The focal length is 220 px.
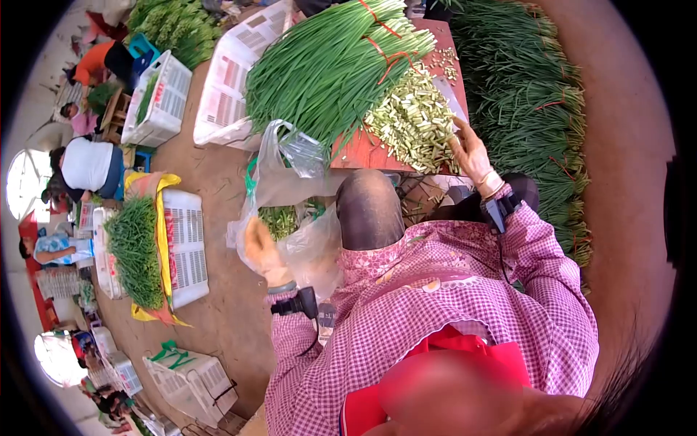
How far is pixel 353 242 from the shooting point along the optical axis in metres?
0.432

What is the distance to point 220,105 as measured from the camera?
0.848 metres

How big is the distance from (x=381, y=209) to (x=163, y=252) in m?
0.957

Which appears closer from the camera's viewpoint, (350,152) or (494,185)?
(494,185)

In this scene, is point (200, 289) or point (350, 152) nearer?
point (350, 152)

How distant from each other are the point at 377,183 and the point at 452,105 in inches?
13.96

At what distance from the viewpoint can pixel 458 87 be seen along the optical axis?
513mm

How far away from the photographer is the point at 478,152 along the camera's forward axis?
14.47 inches

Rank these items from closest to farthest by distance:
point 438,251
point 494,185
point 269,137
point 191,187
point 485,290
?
point 485,290
point 494,185
point 438,251
point 269,137
point 191,187

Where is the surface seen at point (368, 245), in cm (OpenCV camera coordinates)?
(5.2, 6.2, 42.1)

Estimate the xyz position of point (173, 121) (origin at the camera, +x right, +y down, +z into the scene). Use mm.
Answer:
(-1072, -585, 1034)

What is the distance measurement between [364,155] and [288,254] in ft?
1.130

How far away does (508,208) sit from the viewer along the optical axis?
1.094 feet

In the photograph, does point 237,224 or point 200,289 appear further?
point 200,289

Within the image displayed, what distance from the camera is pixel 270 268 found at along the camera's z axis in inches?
17.34

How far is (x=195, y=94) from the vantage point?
1243 millimetres

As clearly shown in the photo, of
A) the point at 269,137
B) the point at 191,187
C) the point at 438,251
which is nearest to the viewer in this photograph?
the point at 438,251

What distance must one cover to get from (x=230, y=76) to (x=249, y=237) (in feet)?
3.048

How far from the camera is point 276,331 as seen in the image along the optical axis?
39.6cm

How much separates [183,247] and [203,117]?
0.642m

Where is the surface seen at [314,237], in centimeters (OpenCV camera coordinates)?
(-7.8, 7.1, 65.6)

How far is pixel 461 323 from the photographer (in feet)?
0.633

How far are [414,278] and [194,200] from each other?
1.199 meters
